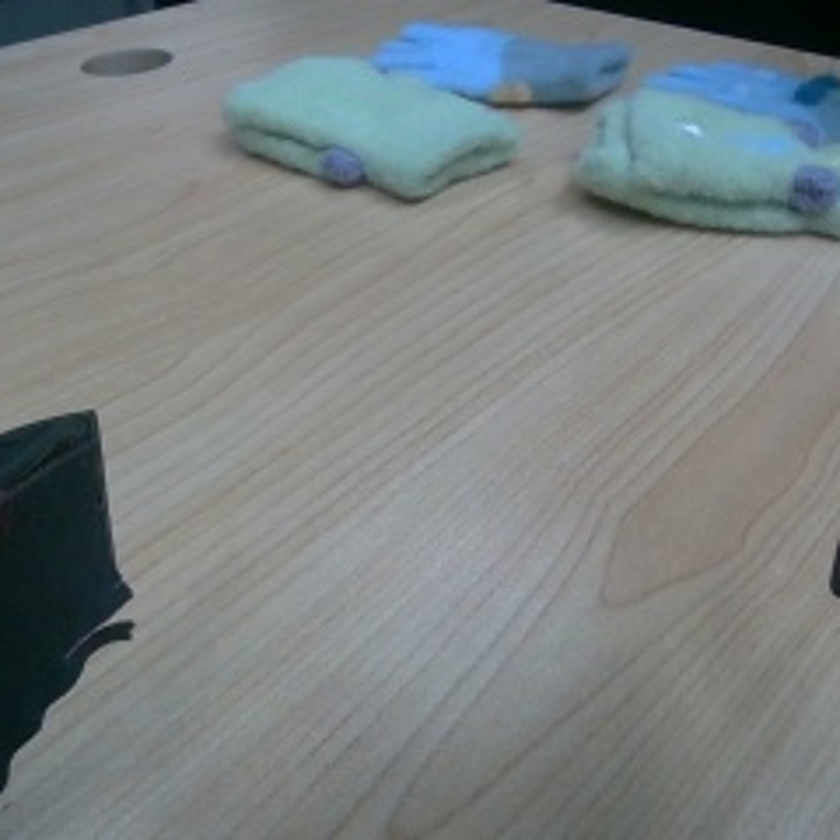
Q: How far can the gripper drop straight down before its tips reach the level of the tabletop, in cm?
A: 4.5 centimetres
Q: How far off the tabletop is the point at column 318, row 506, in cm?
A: 0.0 centimetres
